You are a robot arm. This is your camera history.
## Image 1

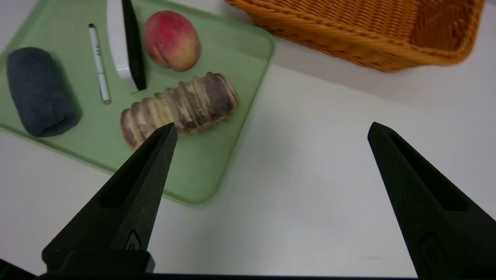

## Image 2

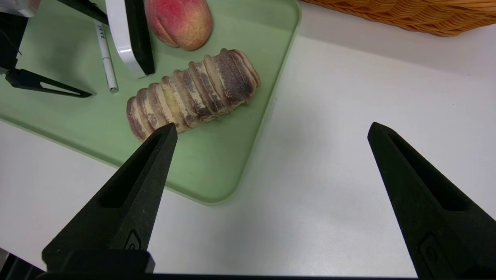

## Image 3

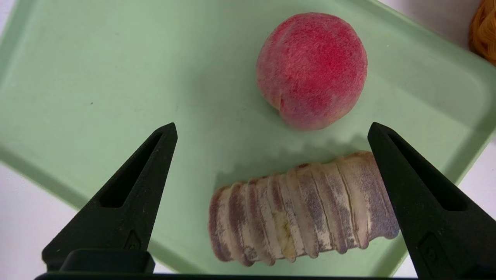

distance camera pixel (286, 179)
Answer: 0.18 m.
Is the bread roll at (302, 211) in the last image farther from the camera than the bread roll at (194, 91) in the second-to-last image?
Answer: Nope.
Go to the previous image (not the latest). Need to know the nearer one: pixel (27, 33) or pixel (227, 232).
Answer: Pixel (227, 232).
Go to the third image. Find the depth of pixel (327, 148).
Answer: 0.20 m.
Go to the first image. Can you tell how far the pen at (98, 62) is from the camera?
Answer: 0.36 m.
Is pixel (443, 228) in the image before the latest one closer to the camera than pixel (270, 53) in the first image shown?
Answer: Yep.
